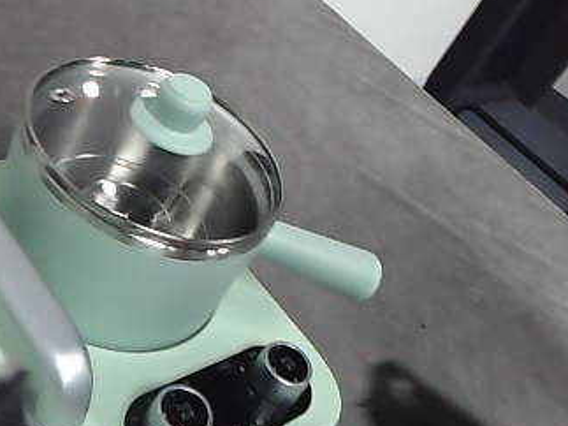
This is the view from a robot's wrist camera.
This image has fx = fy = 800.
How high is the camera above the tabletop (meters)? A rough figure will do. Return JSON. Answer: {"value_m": 0.40}
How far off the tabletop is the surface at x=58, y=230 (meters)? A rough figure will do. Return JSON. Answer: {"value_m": 0.12}
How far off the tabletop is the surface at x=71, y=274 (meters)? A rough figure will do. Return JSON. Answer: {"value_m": 0.10}
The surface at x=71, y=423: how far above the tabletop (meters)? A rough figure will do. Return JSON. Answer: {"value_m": 0.10}
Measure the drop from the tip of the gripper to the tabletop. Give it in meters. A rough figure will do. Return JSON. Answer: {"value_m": 0.30}
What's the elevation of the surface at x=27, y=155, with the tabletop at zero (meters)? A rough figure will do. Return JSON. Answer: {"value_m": 0.14}
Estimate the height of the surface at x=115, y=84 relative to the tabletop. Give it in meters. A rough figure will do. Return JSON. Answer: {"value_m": 0.15}
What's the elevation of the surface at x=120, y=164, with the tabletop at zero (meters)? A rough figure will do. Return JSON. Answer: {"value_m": 0.13}
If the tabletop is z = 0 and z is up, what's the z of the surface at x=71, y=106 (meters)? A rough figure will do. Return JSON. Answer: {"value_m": 0.14}
